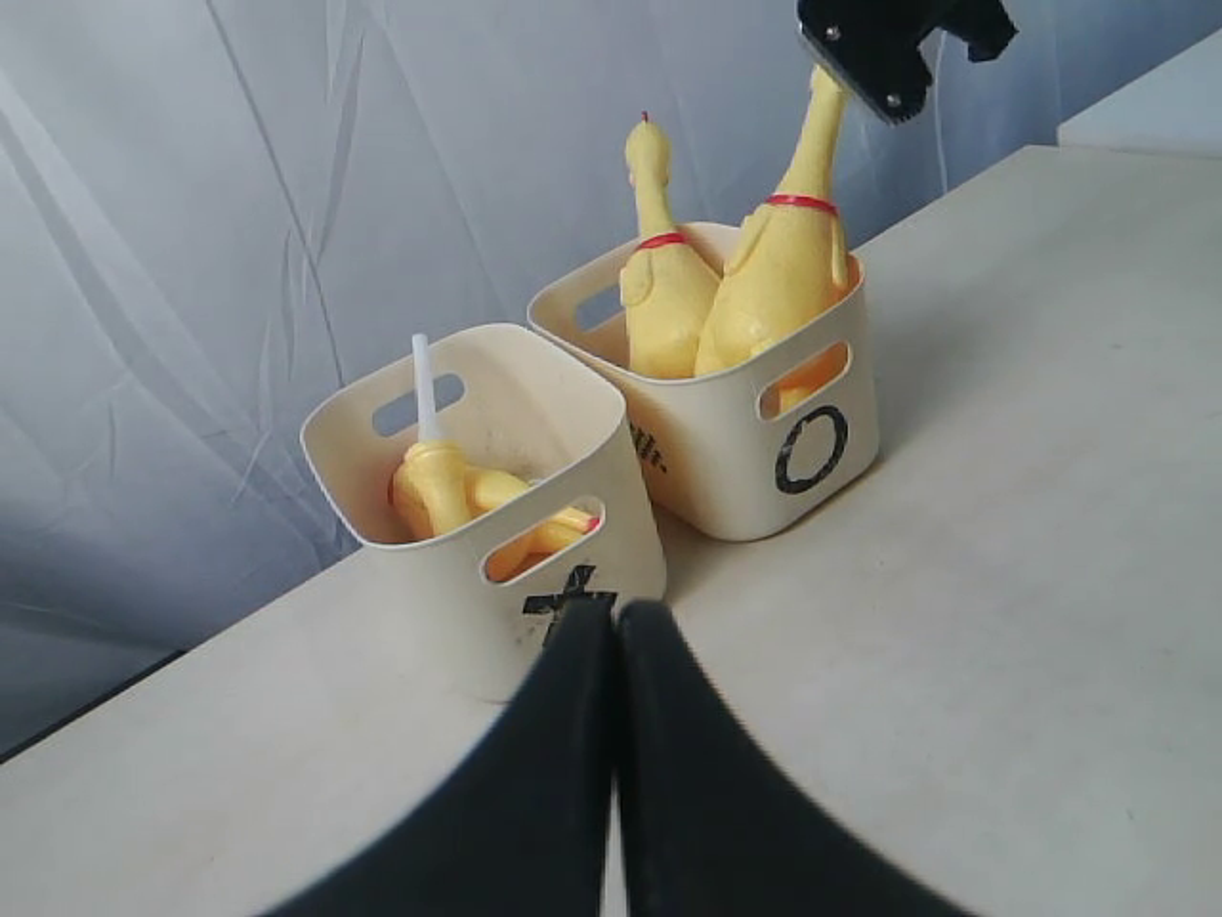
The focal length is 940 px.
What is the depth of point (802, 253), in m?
0.597
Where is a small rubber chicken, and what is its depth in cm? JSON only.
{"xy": [787, 266], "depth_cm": 59.7}
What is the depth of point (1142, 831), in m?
0.417
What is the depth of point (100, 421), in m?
0.803
